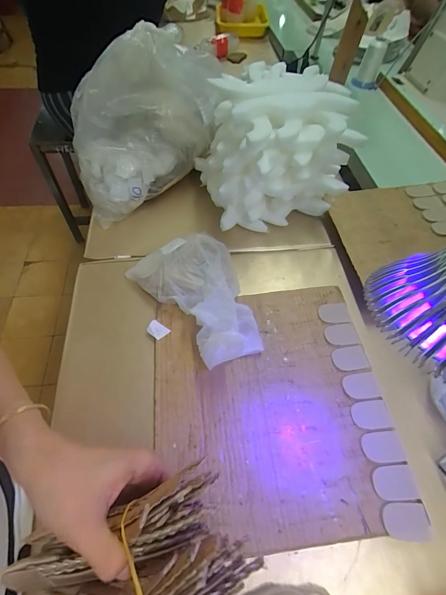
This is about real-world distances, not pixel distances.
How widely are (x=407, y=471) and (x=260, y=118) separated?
50.2 centimetres

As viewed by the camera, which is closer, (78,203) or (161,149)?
(161,149)

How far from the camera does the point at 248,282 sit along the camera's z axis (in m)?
0.479

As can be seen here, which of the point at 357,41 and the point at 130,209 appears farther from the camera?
the point at 357,41

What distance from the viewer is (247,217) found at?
52.6cm

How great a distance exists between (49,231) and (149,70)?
117.6 cm

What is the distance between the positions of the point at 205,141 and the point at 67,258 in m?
1.024

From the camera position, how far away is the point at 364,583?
291 mm

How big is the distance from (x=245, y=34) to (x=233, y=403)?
1.151m

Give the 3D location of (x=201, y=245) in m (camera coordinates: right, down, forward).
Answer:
(-0.033, -0.081, 0.464)

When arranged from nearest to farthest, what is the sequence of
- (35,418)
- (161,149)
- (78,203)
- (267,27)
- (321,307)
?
(35,418), (321,307), (161,149), (267,27), (78,203)

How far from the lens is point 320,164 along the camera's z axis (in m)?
0.495

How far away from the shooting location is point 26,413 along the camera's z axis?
242 mm

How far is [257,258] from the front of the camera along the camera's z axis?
1.705ft

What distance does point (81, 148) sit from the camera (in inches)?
19.46

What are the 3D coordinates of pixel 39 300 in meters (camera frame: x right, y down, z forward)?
(-0.754, 0.014, 1.232)

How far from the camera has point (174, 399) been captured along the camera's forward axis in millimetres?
374

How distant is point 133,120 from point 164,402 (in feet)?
1.517

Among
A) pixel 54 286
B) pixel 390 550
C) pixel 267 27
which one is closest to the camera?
pixel 390 550

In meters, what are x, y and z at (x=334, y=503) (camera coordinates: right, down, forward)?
(0.119, 0.220, 0.319)

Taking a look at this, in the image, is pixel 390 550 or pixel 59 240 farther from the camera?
pixel 59 240

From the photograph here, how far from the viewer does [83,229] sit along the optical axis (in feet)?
4.392

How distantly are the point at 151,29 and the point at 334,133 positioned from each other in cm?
30.7
